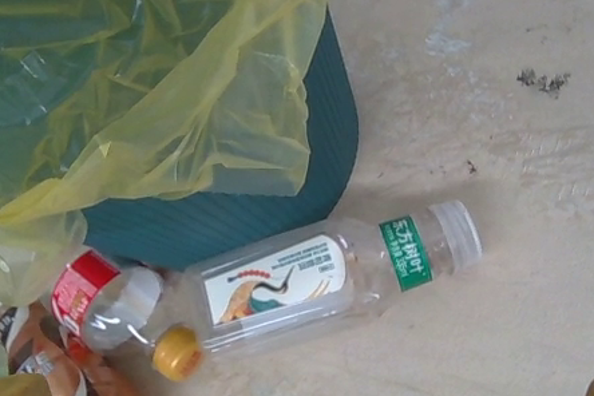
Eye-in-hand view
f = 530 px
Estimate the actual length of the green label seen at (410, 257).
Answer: roughly 3.8 centimetres
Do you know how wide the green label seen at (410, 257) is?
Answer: roughly 1.8 centimetres
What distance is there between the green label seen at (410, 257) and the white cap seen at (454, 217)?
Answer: roughly 3.4 centimetres
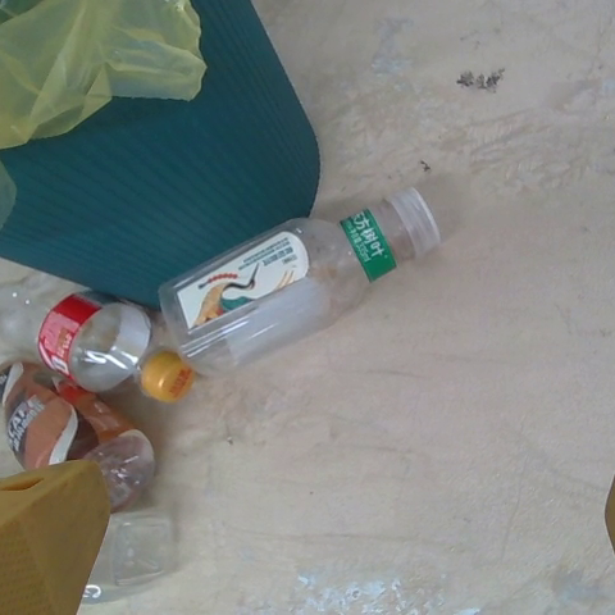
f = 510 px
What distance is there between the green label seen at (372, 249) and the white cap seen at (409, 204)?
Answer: roughly 3.4 centimetres
